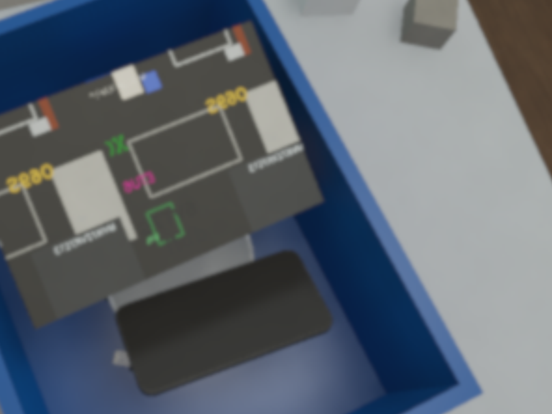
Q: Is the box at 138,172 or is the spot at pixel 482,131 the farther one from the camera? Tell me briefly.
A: The spot at pixel 482,131 is more distant.
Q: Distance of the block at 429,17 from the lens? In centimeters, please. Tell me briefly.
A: Depth: 77.6 cm.
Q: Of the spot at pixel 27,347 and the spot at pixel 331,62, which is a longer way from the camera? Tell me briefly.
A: The spot at pixel 331,62 is more distant.
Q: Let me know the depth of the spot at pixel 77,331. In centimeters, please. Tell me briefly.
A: About 67.3 cm from the camera.
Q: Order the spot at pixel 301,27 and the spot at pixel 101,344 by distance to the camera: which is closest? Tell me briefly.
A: Pretty sure it's the spot at pixel 101,344.
